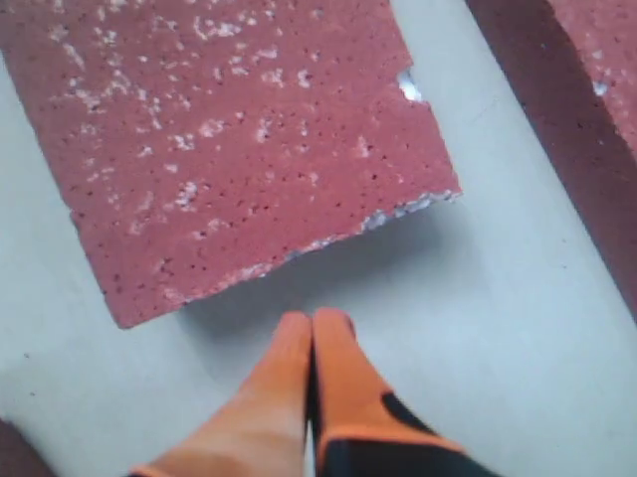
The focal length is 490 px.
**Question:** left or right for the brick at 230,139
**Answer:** left

